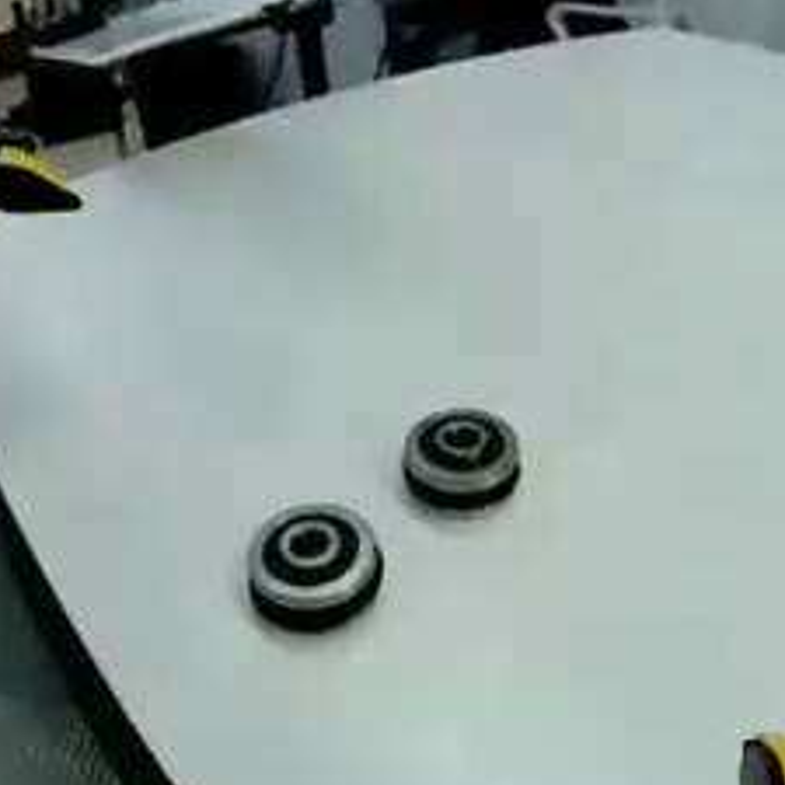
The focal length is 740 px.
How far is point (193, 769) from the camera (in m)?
0.186
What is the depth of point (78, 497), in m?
0.282
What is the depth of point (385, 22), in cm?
198.0
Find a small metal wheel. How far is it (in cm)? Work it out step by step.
Position in the image: (312, 563)
Opposite edges: (249, 568), (382, 568)
Apparent size = 382 - 249 = 133 px
Physical size: about 4.1 cm
Depth = focal length * physical size / apparent size = 740 * 4.1 / 133 = 22.8 cm
